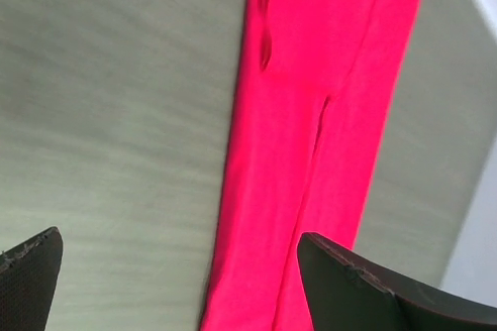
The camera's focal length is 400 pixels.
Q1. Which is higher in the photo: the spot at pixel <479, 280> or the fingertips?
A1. In the photo, the fingertips appear higher than the spot at pixel <479, 280>.

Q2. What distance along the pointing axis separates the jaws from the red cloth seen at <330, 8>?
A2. Approx. 256 mm.

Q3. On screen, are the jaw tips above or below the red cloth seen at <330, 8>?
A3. In the picture, the jaw tips are below the red cloth seen at <330, 8>.

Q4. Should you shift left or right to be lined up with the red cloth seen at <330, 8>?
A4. Confirmed: right.

